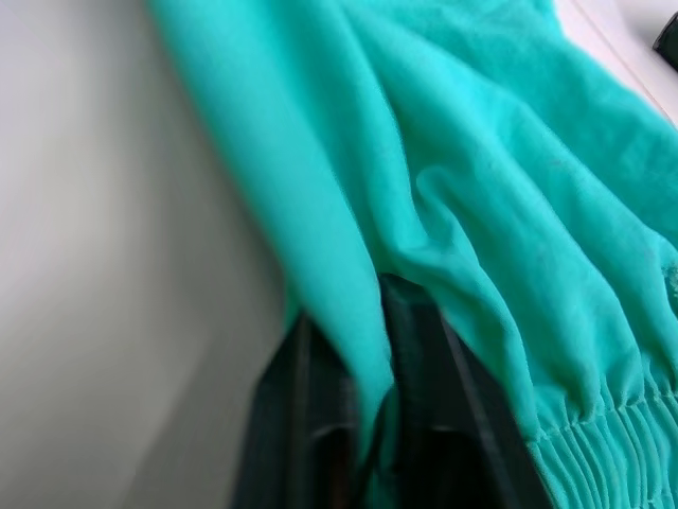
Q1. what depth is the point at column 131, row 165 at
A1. 123 millimetres

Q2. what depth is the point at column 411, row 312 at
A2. 68 millimetres

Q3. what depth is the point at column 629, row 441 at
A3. 93 millimetres

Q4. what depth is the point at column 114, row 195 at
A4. 117 millimetres

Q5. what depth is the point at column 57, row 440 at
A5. 87 millimetres

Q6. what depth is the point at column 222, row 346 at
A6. 104 millimetres

